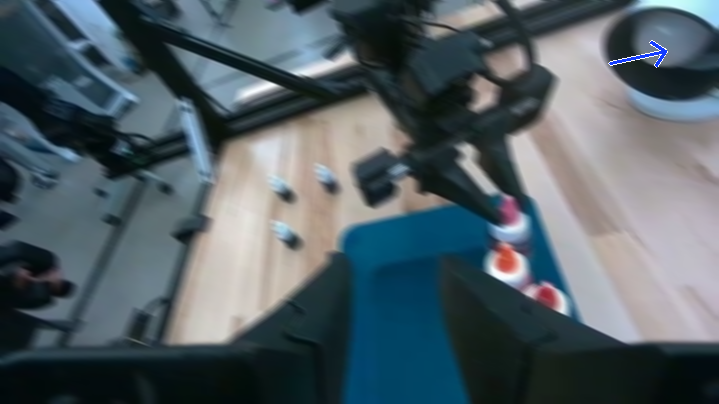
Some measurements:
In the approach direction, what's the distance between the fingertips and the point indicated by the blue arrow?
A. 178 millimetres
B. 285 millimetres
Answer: B
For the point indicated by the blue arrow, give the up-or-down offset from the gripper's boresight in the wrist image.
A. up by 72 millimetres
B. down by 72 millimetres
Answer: A
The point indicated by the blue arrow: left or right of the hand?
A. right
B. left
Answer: A
